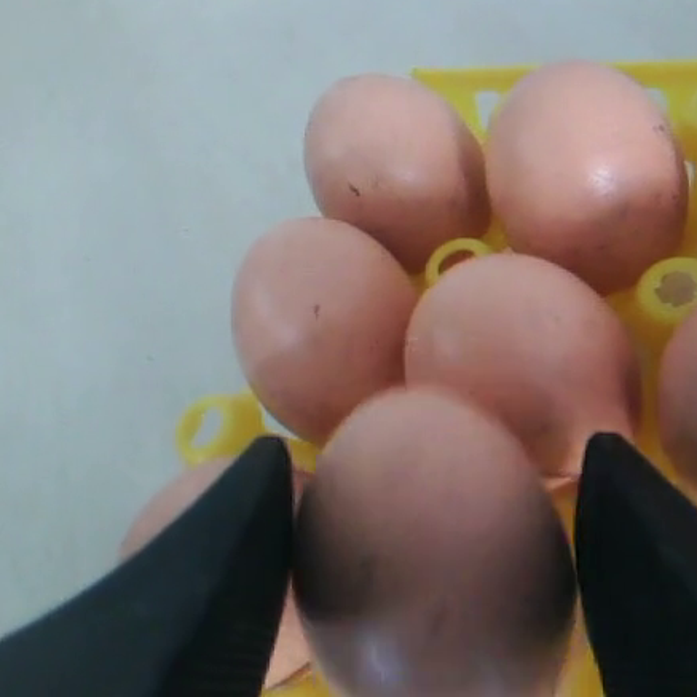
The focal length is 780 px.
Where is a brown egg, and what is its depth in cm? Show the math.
Position in the image: (436, 546)
Edge pixels: (294, 542), (567, 542)
Size in the image = 567 − 294 = 273 px
Actual size ≈ 3.8 cm
Distance = focal length × actual size / size in the image = 780 × 3.8 / 273 = 10.9 cm
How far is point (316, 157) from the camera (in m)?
0.192
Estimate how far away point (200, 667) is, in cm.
7.7
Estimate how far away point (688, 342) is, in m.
0.130
